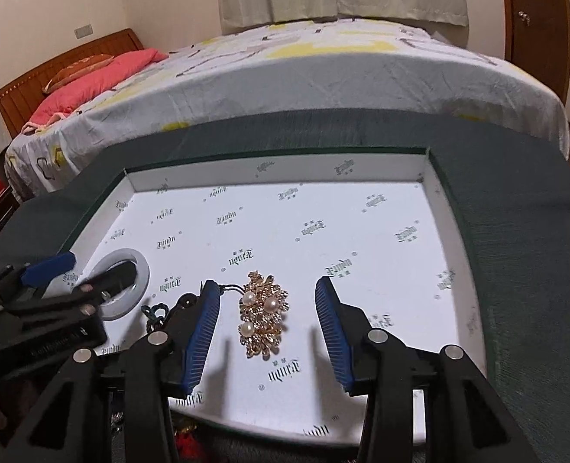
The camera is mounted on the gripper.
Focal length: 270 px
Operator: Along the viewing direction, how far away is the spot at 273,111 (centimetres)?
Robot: 42.1 centimetres
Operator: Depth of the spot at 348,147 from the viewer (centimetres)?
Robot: 21.6 centimetres
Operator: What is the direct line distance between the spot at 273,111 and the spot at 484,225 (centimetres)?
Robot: 36.5 centimetres
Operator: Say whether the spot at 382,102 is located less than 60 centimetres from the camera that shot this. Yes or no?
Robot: Yes
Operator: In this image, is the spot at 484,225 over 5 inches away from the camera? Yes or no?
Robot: Yes
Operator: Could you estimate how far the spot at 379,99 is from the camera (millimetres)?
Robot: 381 millimetres
